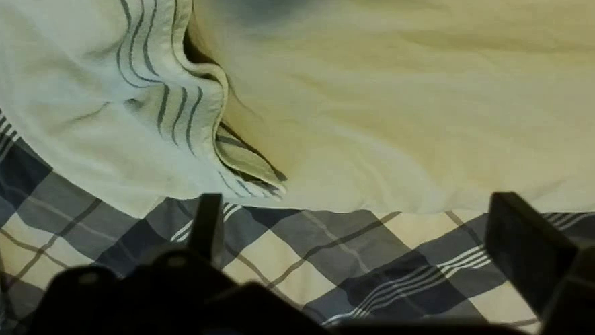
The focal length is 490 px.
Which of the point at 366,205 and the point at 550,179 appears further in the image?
the point at 366,205

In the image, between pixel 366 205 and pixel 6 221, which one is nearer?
pixel 366 205

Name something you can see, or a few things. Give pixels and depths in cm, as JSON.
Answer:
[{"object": "folded whitish cloth", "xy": [54, 49], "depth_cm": 54.7}, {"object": "cream pillow", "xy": [457, 75], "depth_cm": 45.2}]

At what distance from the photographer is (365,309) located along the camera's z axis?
0.796 metres

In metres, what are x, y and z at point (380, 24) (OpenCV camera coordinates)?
(0.072, -0.125, 0.432)

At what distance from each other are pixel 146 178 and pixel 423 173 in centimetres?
36.5

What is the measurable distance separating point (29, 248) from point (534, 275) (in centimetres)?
81.9

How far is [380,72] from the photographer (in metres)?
0.457

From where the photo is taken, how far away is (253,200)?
607mm

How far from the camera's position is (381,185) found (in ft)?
1.799

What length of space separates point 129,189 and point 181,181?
0.083m

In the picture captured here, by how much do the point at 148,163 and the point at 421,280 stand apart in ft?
1.412

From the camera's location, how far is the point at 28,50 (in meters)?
0.556

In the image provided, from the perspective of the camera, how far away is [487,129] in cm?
48.5

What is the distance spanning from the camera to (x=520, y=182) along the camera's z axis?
521mm

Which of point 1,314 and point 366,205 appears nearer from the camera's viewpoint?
point 366,205

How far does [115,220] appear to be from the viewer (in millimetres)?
721

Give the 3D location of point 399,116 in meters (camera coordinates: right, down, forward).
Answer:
(0.098, -0.050, 0.485)
